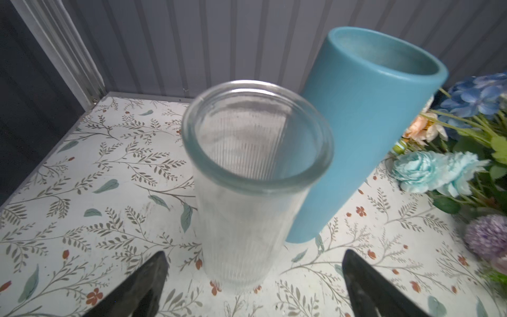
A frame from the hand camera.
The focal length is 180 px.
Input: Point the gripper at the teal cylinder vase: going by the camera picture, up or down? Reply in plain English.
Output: The gripper, to aim squarely at the teal cylinder vase, must move in the image up.
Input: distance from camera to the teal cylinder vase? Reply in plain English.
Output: The teal cylinder vase has a depth from the camera of 9 centimeters.
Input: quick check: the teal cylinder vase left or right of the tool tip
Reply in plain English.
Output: The teal cylinder vase is positioned to the gripper's right.
